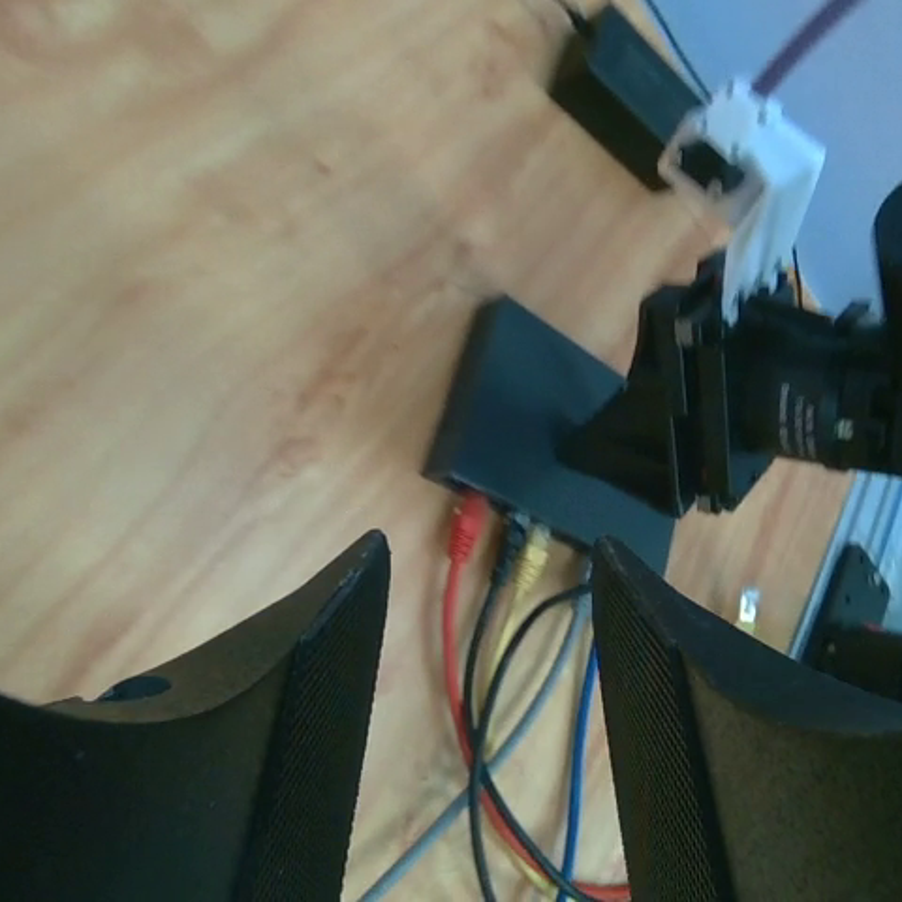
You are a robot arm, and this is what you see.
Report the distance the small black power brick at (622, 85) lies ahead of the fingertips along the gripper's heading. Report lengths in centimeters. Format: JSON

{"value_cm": 36.9}

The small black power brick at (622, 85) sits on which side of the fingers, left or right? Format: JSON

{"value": "right"}

